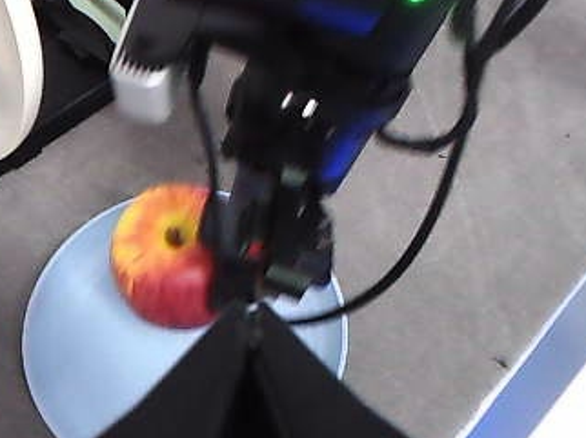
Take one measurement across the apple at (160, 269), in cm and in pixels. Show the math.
Real size ≈ 9.0 cm
Endpoints: (158, 186), (163, 326)
Size in the image = √((163 − 158)² + (326 − 186)²) = 140 px
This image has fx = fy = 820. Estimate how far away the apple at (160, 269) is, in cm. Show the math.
Depth = focal length × real size ÷ size in the image = 820 × 9.0 ÷ 140 = 52.7 cm
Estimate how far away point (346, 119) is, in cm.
34.3
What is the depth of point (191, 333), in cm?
52.9
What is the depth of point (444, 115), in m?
0.64
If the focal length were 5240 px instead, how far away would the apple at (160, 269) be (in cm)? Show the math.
Depth = focal length × real size ÷ size in the image = 5240 × 9.0 ÷ 140 = 336.9 cm
